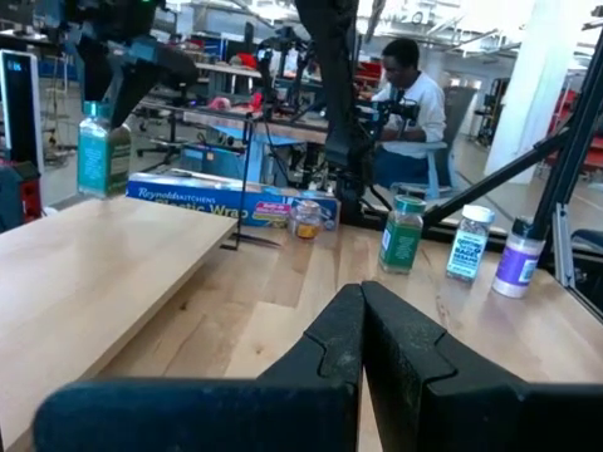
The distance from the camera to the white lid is 580 millimetres.
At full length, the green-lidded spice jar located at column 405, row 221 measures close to 111 millimetres.
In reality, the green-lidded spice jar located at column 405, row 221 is 49 millimetres wide.
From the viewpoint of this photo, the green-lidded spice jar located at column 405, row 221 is 569 millimetres away.
